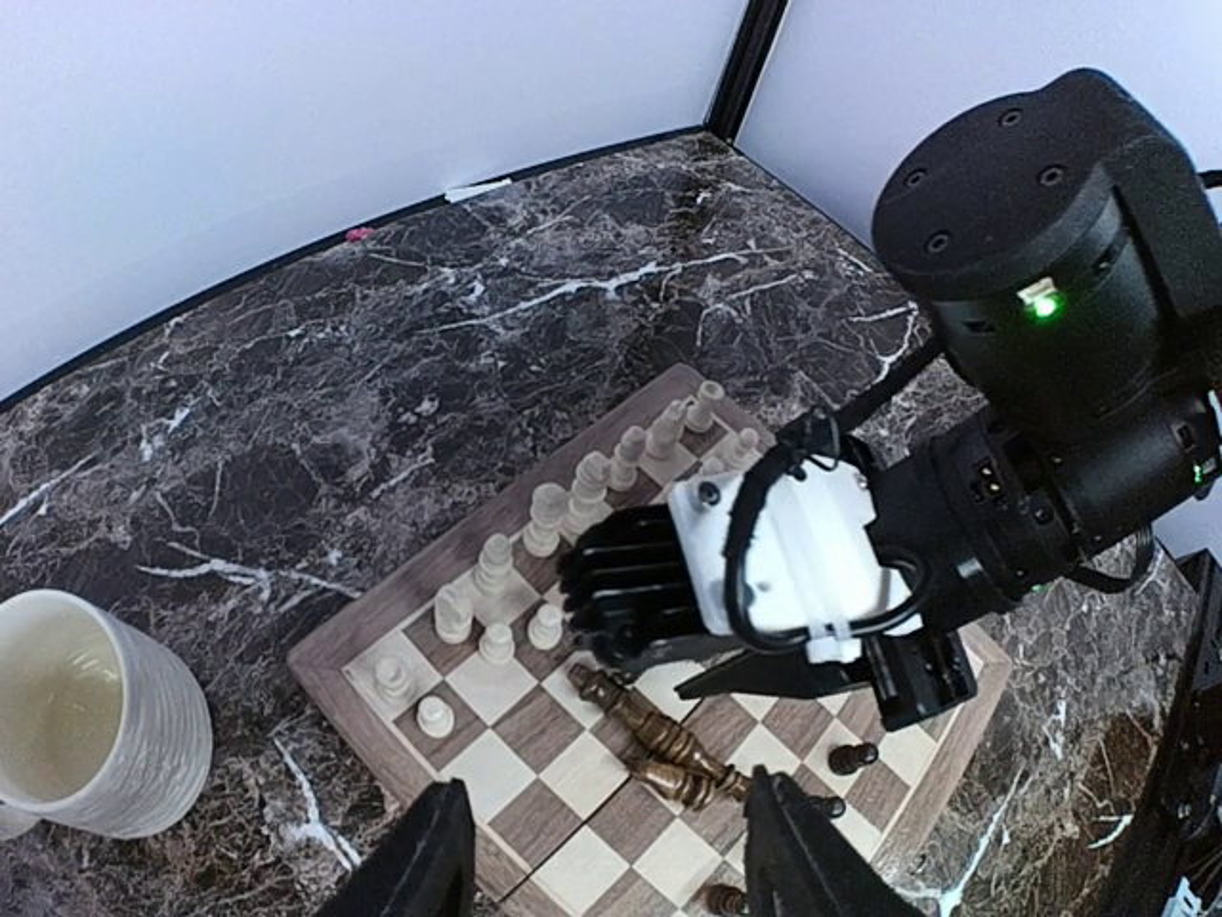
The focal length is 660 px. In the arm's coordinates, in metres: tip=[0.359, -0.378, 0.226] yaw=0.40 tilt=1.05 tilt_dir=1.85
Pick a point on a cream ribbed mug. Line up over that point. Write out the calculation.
Cream ribbed mug: pixel (86, 736)
Spot straight below the gripper: (516, 843)
Gap right in the picture ≈ -0.211 m
Gap up in the picture ≈ 0.017 m
Picture right, in the arm's axes = (cos(yaw), sin(yaw)) = (cos(0.40), sin(0.40)) = (0.921, 0.389)
Picture up, in the arm's axes = (-sin(yaw), cos(yaw)) = (-0.389, 0.921)
Move = gap right × picture right + gap up × picture up = -0.211 × (0.921, 0.389) + 0.017 × (-0.389, 0.921) = (-0.201, -0.066) m
Goal = tip + move = (0.359, -0.378) + (-0.201, -0.066) = (0.158, -0.444) m
Distance to move = √((-0.201)² + (-0.066)²) = 0.212 m
Lined up to begin with (within 0.02 m)? 0.212 ≥ 0.02, so no
